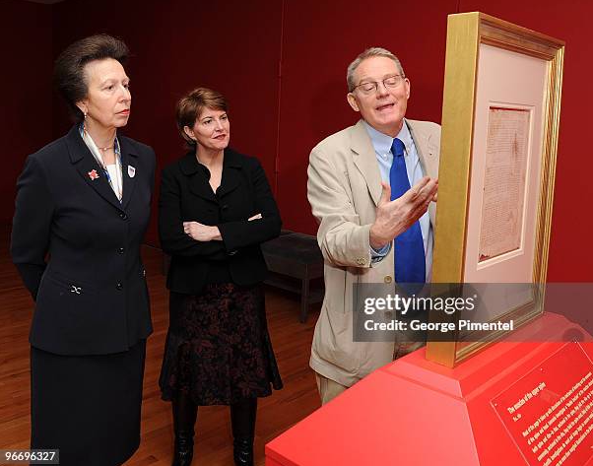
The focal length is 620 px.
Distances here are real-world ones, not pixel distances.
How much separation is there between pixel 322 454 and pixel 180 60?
620 centimetres

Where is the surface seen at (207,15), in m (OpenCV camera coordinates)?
(-0.89, -2.17, 6.15)

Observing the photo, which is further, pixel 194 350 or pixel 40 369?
pixel 194 350

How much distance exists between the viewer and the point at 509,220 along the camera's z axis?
1186 mm

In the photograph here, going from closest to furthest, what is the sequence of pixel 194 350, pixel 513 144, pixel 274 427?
pixel 513 144 → pixel 194 350 → pixel 274 427

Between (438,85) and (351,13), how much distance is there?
1002 millimetres

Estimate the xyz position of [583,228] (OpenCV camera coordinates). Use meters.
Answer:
(1.61, -0.03, 3.46)

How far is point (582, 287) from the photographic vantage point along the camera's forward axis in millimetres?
3466

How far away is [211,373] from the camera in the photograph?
2419mm

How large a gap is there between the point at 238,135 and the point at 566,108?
3208 millimetres

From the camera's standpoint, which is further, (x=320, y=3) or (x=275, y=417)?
(x=320, y=3)

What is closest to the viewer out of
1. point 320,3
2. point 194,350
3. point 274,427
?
point 194,350

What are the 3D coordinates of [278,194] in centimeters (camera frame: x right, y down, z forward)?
(-16, -34, 548)

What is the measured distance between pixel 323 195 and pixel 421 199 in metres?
0.47

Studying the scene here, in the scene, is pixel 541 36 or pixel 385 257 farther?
pixel 385 257

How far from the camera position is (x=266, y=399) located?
11.0 ft

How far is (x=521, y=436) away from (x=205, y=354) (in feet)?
5.21

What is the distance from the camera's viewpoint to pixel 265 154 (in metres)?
5.62

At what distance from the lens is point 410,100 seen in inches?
168

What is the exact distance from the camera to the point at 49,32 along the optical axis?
880 centimetres

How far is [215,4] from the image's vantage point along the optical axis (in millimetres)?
6030

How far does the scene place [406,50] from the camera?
4279 millimetres

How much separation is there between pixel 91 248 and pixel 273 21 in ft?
13.1
